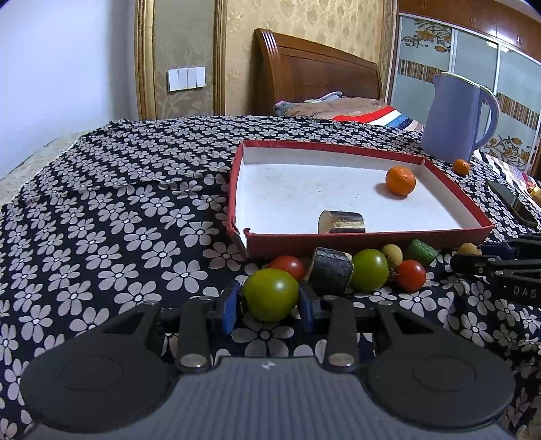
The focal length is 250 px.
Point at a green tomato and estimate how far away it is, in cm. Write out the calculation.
Location: (269, 290)
Opposite edges: (270, 268), (270, 321)
Span in the image = 321 - 268 = 53 px
True span ~ 3.0 cm
Distance from the camera = focal length * true span / span in the image = 250 * 3.0 / 53 = 14.2 cm
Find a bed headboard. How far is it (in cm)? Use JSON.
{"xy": [297, 69], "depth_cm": 123.9}
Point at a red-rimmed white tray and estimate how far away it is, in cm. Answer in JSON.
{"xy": [282, 182], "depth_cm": 32.2}
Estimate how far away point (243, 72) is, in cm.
110.0
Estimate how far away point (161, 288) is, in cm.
17.7
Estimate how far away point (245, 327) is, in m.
0.155
